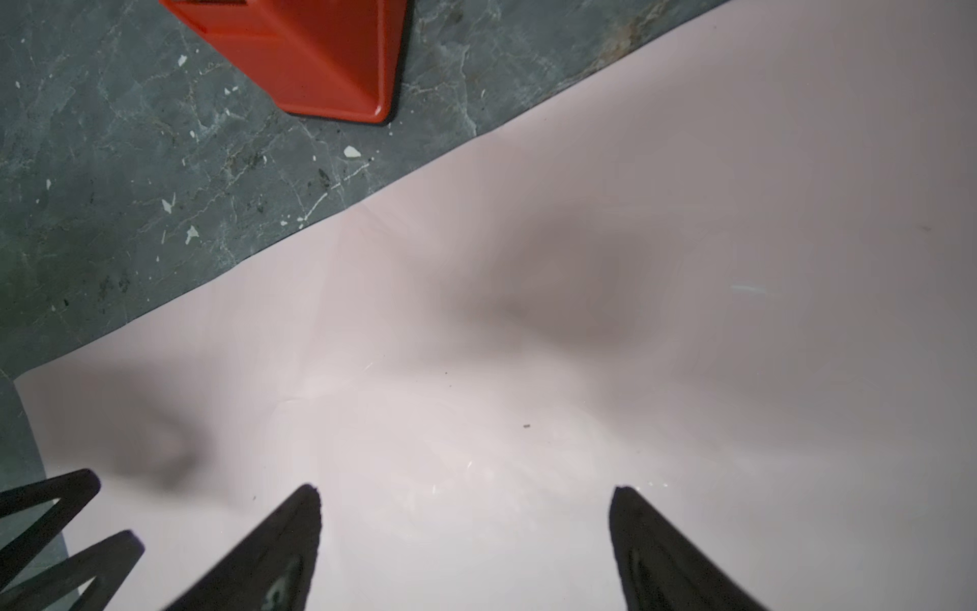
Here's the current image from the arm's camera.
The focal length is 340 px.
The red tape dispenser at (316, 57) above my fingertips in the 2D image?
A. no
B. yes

B

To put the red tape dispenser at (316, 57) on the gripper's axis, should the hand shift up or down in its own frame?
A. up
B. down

A

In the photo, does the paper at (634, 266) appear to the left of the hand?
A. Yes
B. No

B

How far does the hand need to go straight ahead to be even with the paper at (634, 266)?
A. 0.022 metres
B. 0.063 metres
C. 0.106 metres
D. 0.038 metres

B

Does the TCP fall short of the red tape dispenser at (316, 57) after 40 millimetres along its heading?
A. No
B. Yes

B

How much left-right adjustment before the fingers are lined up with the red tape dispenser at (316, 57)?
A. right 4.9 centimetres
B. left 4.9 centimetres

B

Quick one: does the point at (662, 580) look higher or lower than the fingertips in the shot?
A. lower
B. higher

A

